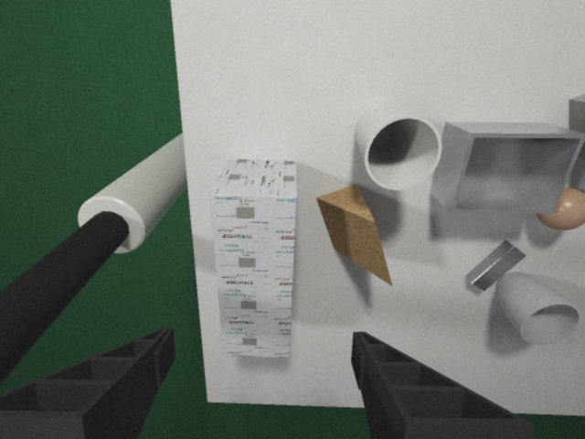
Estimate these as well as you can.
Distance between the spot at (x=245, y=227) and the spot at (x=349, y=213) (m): 0.126
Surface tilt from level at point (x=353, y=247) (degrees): 63
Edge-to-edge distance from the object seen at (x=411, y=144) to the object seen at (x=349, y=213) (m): 0.039
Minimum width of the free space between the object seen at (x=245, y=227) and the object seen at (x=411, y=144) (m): 0.071
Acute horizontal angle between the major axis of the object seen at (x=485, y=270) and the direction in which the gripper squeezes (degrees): 58
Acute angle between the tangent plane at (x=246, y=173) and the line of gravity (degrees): 0
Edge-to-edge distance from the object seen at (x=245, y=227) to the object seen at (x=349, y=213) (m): 0.030
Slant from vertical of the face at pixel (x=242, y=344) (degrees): 90
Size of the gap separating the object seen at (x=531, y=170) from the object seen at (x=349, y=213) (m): 0.092
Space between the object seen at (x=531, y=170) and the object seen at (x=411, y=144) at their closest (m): 0.055
